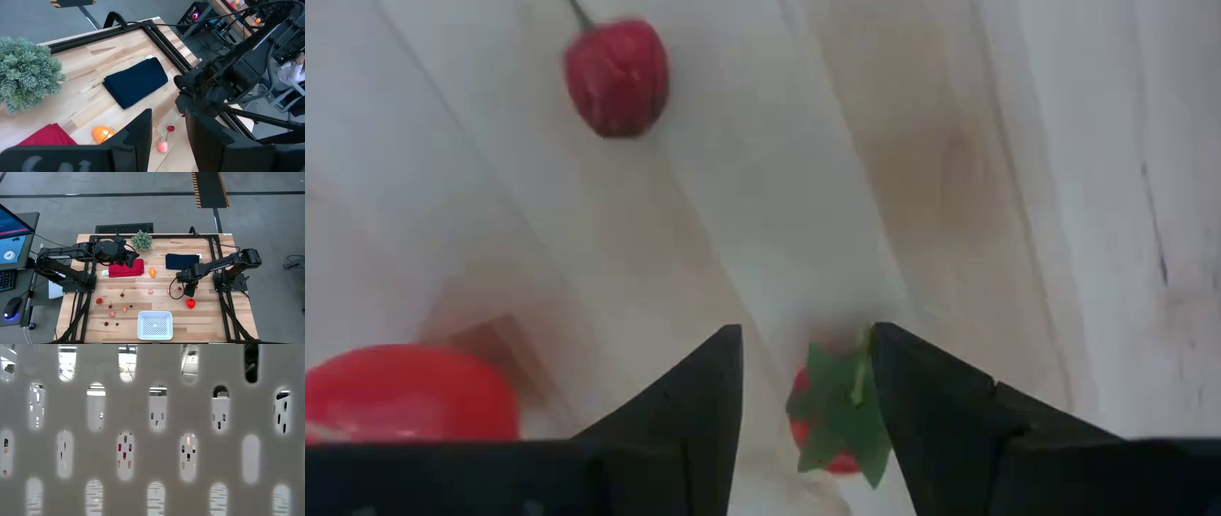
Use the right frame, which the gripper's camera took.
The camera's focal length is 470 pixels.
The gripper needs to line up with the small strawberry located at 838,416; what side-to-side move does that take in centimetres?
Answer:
Roughly 0.8 cm to the right for the small strawberry located at 838,416.
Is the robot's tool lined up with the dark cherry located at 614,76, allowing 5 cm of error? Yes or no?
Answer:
no
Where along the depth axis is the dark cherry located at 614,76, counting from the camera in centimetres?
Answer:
About 9.5 cm from the camera.
